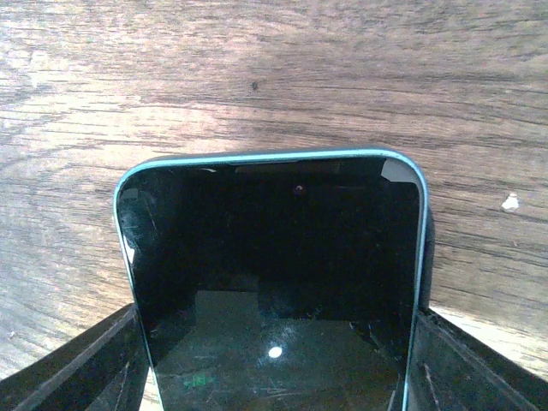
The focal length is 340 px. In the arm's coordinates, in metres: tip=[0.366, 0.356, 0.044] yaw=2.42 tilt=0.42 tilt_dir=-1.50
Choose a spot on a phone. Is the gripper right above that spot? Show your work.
Phone: at (275, 263)
Where the gripper would land: (277, 326)
Error right in the picture: about 0.004 m
Error up in the picture: about 0.023 m
Picture right, in the arm's axes = (cos(yaw), sin(yaw)) = (cos(2.42), sin(2.42)) = (-0.751, 0.661)
Picture up, in the arm's axes = (-sin(yaw), cos(yaw)) = (-0.661, -0.751)
Move = error right * picture right + error up * picture up = 0.004 * (-0.751, 0.661) + 0.023 * (-0.661, -0.751) = (-0.018, -0.015) m
Goal = tip + move = (0.366, 0.356) + (-0.018, -0.015) = (0.348, 0.341) m
Distance to move = sqrt((-0.018)^2 + (-0.015)^2) = 0.023 m
Lined up (within 0.02 m)? 0.023 >= 0.02, so no
